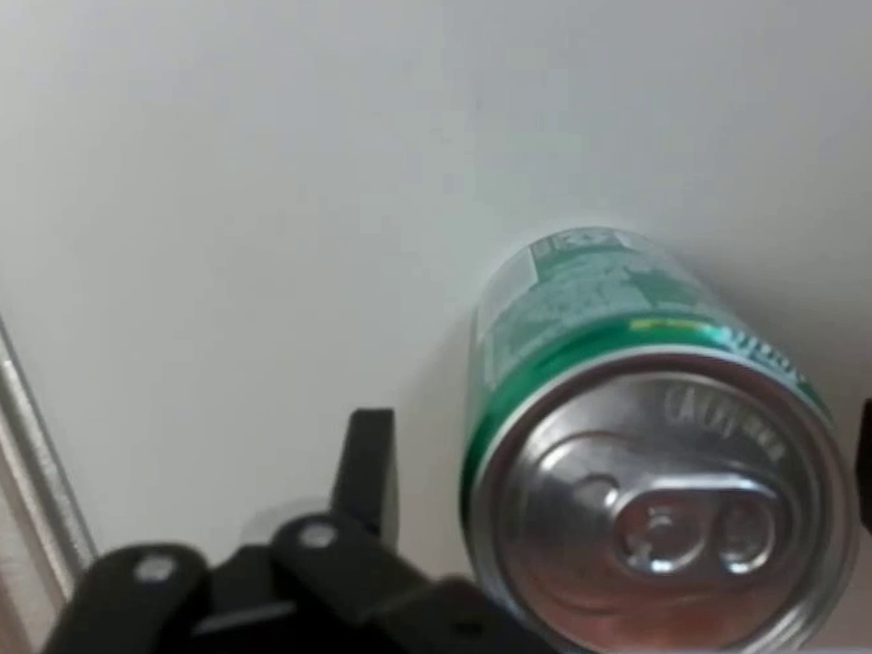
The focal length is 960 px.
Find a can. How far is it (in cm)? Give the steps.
Position in the image: (660, 521)
Edge pixels: (467, 449), (833, 432)
Size in pixels = sqrt((833 - 467)**2 + (449 - 432)**2) = 366 px
True size ~ 5.6 cm
Depth = focal length * true size / size in pixels = 960 * 5.6 / 366 = 14.7 cm
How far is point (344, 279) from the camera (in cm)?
22.8
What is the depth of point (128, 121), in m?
0.219
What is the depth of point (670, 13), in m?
0.209
